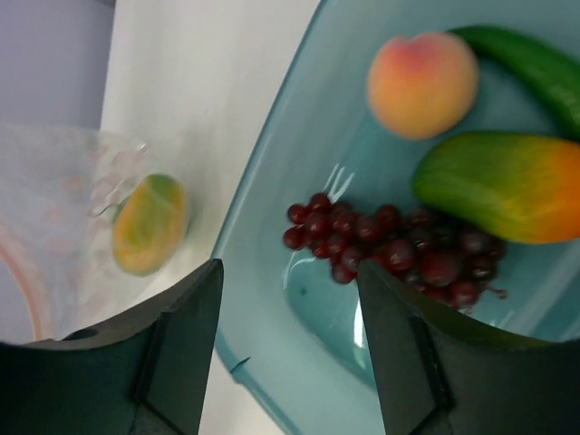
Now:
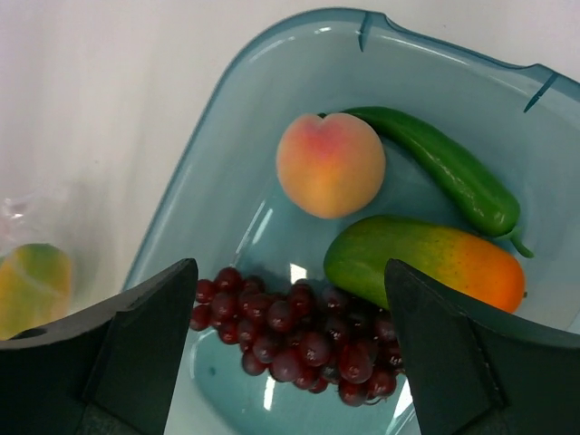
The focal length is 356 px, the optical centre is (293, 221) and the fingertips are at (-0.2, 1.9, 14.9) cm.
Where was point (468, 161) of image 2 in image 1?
[572, 67]
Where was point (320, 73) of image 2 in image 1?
out of view
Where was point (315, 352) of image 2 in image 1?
[399, 257]
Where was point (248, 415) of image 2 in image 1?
[335, 330]
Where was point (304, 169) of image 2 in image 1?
[392, 88]
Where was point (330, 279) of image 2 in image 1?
[417, 194]
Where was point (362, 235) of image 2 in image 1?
[451, 146]
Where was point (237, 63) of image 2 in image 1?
out of view
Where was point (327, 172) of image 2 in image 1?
[415, 89]
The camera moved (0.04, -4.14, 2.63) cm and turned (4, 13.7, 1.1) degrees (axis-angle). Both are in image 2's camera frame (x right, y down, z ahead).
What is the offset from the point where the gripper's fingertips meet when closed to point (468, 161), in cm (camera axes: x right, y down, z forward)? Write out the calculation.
Same point in image 1: (572, 67)
Lens distortion: small
Corrected for the turn = (572, 67) rotated by (-4, -13.7, -1.1) degrees = (447, 110)
Parallax in y = 110 - 161 = -51 px
Pixels from centre = 110 - 221 = -111 px
Depth = (focal length × move down - pixels from centre × move ahead) / parallax = (356 × (-4.14) - (-111) × 2.63) / (-51) = (-1473.84 - (-291.93)) / (-51) = -1181.91 / (-51) = 23.2 cm
Right of the camera = (x - centre x) × depth / focal length = (468 - 293) × 23.2 / 356 = 11.4 cm
Down from the camera = (y - centre y) × depth / focal length = (161 - 221) × 23.2 / 356 = -3.9 cm
From the fingertips = (right, down, depth) - fingertips = (11.4, -3.9, 23.2) - (-0.2, 1.9, 14.9) = (11.6, -5.8, 8.3) cm
Between the fingers? no
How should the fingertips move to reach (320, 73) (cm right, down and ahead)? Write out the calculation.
Same point in image 1: out of view, so can't triangulate
Depth ≈ 24.8 cm
Right of the camera = (x - centre x) × depth / focal length = (320 - 293) × 24.8 / 356 = 1.9 cm
Down from the camera = (y - centre y) × depth / focal length = (73 - 221) × 24.8 / 356 = -10.3 cm
From the fingertips = (right, down, depth) - fingertips = (1.9, -10.3, 24.8) - (-0.2, 1.9, 14.9) = (2.1, -12.2, 9.9) cm
Between the fingers? no
